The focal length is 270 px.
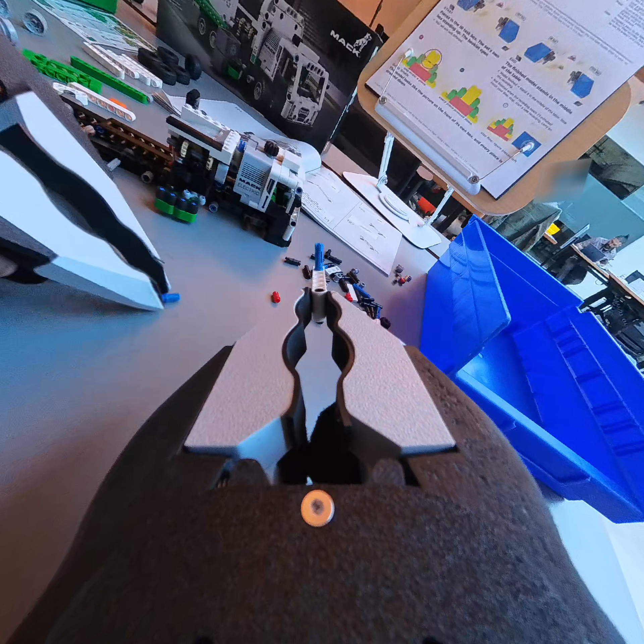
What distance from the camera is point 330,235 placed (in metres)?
0.357

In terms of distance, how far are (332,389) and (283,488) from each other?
0.153 meters

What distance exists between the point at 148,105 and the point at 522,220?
3544mm

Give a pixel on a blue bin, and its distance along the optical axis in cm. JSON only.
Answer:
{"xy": [522, 348], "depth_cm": 42.4}

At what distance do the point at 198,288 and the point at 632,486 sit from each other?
396 millimetres

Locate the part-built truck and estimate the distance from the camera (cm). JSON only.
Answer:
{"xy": [240, 174], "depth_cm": 23.1}

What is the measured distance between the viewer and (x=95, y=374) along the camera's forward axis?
0.135m

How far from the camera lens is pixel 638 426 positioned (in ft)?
0.832

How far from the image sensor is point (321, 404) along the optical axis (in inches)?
7.48

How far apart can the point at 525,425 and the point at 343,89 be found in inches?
21.99

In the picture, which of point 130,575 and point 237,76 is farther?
point 237,76

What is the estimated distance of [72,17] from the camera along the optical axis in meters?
0.361

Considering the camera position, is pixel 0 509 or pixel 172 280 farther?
pixel 172 280

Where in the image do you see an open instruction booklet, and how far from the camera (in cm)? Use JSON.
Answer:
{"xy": [348, 212], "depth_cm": 42.4}

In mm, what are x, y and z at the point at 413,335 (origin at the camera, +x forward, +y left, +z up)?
(308, -104, -15)

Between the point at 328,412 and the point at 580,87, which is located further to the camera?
the point at 580,87

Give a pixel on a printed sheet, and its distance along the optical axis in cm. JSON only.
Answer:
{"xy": [505, 80], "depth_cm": 39.8}

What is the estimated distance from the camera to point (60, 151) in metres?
0.121

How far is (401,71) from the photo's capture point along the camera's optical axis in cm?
43.1

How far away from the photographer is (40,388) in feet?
0.398

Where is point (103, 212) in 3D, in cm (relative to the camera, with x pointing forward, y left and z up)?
(14.0, 11.3, 5.7)
